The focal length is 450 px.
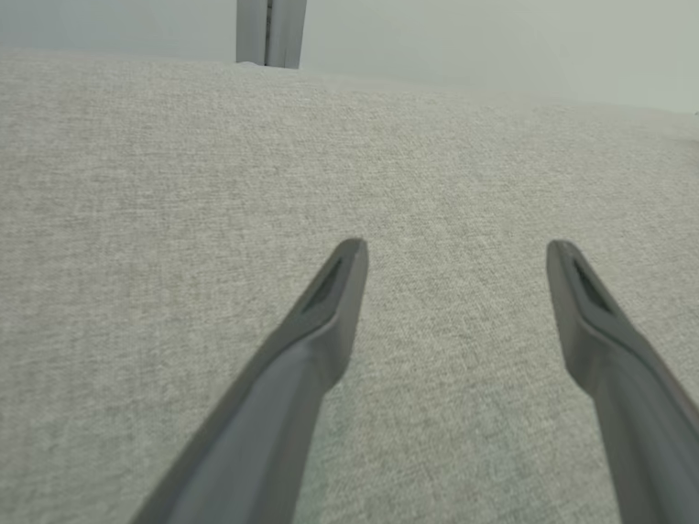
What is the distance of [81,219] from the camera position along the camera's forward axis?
0.510 feet

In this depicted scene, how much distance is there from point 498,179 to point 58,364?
0.186m

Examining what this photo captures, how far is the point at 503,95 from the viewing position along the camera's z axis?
32.9 centimetres

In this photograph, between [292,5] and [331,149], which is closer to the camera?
[331,149]

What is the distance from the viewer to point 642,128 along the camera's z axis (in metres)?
0.342

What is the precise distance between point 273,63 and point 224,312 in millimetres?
513

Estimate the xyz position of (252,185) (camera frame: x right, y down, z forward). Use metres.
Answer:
(-0.036, -0.030, 0.181)

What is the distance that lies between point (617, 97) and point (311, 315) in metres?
0.951

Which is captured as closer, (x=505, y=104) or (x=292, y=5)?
(x=505, y=104)

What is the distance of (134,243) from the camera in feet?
0.498

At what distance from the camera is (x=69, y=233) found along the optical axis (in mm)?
151

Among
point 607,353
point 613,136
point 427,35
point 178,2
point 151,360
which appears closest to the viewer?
point 607,353

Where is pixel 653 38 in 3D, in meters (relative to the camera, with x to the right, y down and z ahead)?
(0.562, -0.420, 0.708)

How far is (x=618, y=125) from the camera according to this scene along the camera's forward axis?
1.098 ft

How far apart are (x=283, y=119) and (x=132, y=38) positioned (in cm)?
38.5

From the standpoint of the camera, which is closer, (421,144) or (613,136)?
(421,144)

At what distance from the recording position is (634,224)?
210mm

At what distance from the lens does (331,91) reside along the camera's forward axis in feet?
0.860

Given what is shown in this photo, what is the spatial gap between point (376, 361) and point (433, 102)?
0.673 ft

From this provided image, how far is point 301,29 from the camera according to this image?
55.0 cm

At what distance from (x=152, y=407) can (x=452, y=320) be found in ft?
0.284

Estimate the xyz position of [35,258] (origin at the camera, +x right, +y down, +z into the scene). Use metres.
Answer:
(-0.087, -0.001, 0.142)

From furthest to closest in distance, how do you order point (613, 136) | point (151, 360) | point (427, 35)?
point (427, 35), point (613, 136), point (151, 360)
